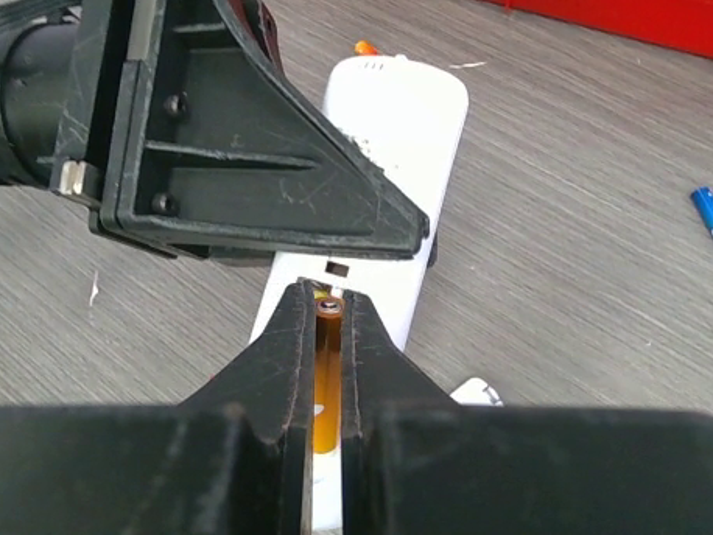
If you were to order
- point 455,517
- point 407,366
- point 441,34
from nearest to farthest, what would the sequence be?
1. point 455,517
2. point 407,366
3. point 441,34

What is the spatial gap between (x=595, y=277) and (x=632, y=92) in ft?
0.430

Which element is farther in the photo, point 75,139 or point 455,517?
point 75,139

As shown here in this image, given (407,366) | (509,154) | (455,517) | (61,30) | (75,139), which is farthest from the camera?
(509,154)

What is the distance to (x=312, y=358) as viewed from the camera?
0.365ft

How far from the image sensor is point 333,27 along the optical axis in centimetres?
43.5

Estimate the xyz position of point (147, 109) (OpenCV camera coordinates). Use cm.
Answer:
(-5.8, -4.4, 16.4)

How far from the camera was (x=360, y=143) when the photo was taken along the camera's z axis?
0.583 feet

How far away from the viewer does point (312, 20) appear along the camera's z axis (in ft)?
1.437

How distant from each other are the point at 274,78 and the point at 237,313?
0.752ft

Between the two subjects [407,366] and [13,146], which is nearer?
[407,366]

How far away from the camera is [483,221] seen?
1.244ft

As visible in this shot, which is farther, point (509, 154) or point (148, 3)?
point (509, 154)

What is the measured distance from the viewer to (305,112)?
0.556 ft

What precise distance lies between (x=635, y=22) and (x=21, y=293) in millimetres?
438

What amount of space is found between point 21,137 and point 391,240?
4.91 inches

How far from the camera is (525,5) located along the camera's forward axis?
41.2cm

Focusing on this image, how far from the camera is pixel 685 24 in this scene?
36.9 cm

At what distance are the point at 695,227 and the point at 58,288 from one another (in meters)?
0.400

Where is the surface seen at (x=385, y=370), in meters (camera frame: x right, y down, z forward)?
(0.004, 0.016, 0.094)

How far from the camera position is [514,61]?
0.411m

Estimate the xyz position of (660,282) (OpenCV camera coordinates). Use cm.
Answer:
(17.7, 0.8, 35.7)
